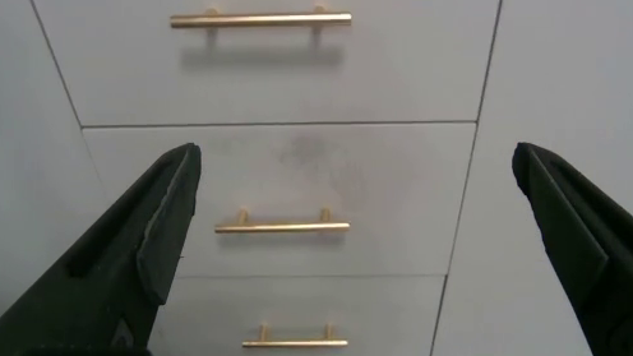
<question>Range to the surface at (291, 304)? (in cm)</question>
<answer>59.7 cm.</answer>
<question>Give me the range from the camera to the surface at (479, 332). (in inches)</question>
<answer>25.2 in.</answer>
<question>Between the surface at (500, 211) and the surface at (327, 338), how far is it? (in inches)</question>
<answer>12.6 in.</answer>
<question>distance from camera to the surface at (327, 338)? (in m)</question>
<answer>0.631 m.</answer>
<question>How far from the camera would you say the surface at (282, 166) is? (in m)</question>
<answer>0.444 m.</answer>
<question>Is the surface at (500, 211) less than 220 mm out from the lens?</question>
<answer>No.</answer>
